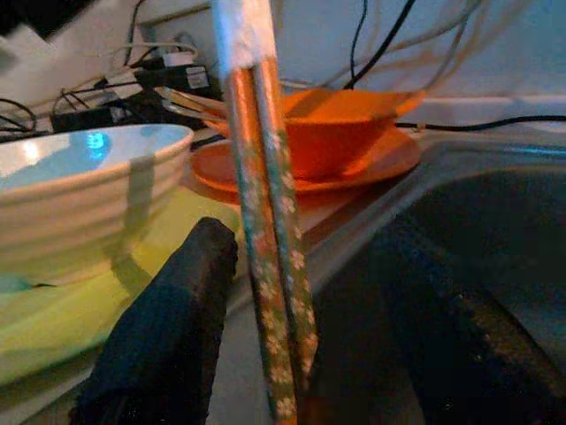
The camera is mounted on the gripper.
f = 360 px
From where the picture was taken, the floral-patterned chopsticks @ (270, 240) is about 0.088 m away.
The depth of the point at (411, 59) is 0.434 m.
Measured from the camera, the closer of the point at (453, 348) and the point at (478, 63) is the point at (453, 348).
